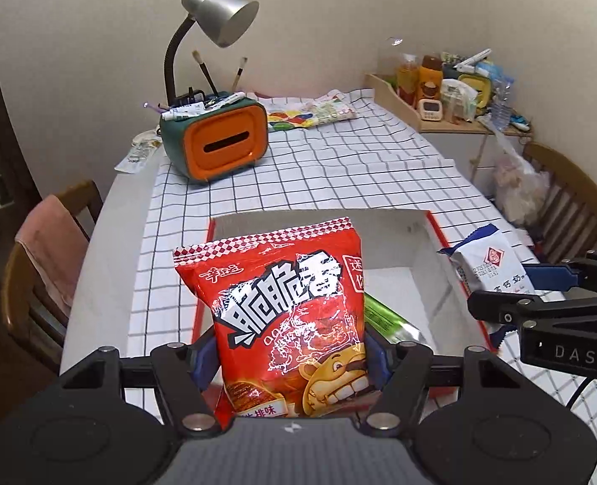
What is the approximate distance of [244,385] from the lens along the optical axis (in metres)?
0.120

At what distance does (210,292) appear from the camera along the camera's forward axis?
0.138 m

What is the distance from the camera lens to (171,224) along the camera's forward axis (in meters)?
0.517

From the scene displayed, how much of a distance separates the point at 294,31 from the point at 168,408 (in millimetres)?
1039

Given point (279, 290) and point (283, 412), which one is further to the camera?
point (279, 290)

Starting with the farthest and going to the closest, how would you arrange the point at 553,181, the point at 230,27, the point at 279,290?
1. the point at 553,181
2. the point at 230,27
3. the point at 279,290

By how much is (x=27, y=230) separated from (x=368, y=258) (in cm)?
65.4

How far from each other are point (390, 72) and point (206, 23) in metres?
0.610

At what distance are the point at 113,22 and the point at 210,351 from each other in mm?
999

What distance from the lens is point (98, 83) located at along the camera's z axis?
73.8cm

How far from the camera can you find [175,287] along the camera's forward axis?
0.420 meters

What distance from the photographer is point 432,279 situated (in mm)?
375

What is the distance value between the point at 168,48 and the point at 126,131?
1.171 feet

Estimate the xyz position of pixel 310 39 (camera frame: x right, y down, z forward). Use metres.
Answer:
(0.042, -0.648, 0.855)

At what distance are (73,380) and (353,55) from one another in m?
1.105

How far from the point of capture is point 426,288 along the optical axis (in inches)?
15.46

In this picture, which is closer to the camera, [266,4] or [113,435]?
[113,435]

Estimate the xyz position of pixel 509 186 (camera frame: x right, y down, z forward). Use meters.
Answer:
(0.713, -0.193, 0.877)

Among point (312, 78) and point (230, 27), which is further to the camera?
point (312, 78)

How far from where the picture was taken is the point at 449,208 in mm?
567

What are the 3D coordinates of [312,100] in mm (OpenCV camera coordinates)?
(45, -455, 937)

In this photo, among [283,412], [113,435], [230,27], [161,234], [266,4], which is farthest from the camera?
[266,4]

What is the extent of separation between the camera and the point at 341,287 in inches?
5.68
